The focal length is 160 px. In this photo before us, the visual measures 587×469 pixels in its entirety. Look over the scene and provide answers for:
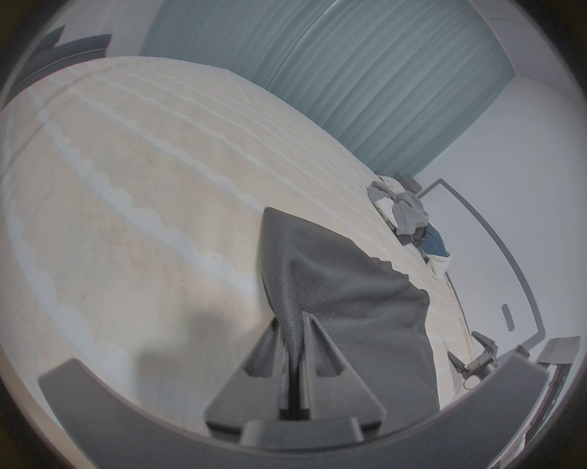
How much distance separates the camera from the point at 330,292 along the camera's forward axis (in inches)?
4.71

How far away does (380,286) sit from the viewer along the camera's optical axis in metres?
0.16

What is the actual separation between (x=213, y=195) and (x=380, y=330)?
0.664 ft

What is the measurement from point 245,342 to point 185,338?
0.03 meters

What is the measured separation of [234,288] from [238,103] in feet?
1.43

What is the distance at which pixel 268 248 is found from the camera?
11.6 centimetres

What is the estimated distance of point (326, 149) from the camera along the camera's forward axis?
529 mm

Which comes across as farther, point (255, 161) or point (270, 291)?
point (255, 161)

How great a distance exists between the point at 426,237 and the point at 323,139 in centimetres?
62.8

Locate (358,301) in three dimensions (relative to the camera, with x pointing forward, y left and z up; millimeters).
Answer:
(134, -60, -61)

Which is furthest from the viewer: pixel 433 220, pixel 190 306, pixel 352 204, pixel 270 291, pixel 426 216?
pixel 433 220

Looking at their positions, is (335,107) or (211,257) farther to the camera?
(335,107)

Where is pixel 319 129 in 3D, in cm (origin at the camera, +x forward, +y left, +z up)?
(84.6, -16.3, 64.0)

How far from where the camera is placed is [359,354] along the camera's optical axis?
106 millimetres

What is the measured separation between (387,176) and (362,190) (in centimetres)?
101.9

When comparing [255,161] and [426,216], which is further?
[426,216]

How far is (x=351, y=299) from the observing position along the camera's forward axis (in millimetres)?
129

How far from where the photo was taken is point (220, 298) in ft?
0.28

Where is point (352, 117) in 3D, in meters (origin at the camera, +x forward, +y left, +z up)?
(1.149, -0.526, 1.040)

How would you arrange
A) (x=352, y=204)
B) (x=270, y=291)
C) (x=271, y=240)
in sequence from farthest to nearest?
(x=352, y=204) > (x=271, y=240) > (x=270, y=291)

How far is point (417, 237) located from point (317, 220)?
1.807 ft

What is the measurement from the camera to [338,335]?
107 mm

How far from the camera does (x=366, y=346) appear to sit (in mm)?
113
